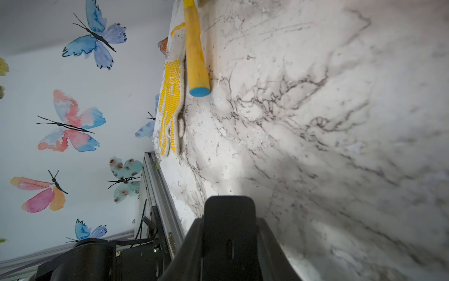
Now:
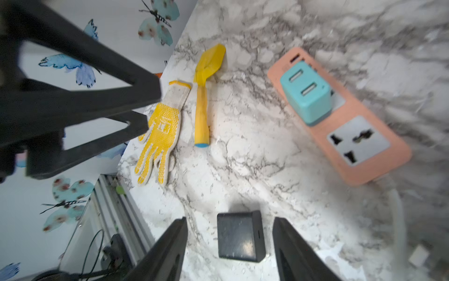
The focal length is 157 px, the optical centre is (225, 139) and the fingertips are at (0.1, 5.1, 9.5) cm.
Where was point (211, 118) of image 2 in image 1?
[210, 53]
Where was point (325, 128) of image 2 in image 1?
out of view
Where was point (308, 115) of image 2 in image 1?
out of view
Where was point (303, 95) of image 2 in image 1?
out of view
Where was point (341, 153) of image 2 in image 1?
out of view
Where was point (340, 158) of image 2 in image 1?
out of view
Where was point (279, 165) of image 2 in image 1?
[315, 79]
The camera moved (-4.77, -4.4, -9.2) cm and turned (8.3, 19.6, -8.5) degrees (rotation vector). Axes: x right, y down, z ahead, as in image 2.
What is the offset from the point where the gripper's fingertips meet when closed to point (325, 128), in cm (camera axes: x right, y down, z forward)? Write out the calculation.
In image 1: out of view, so can't triangulate
Estimated depth ≈ 15.8 cm
Right of the camera = (x - centre x) * depth / focal length = (325 - 225) * 15.8 / 157 = 10.1 cm
Down from the camera = (y - centre y) * depth / focal length = (128 - 139) * 15.8 / 157 = -1.1 cm
Offset = (right, down, depth) - fingertips = (10.1, -1.1, 15.8) - (0.1, 5.1, 9.5) = (10.0, -6.2, 6.3) cm
If I closed now, would that point be between the fingertips? no
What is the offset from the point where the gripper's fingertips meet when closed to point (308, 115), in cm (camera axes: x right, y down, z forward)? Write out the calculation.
In image 1: out of view, so can't triangulate
Estimated depth ≈ 14.2 cm
Right of the camera ≈ 7.5 cm
Down from the camera ≈ -2.0 cm
Offset = (right, down, depth) - fingertips = (7.5, -2.0, 14.2) - (0.1, 5.1, 9.5) = (7.4, -7.1, 4.7) cm
If I closed now, would that point be between the fingertips? no
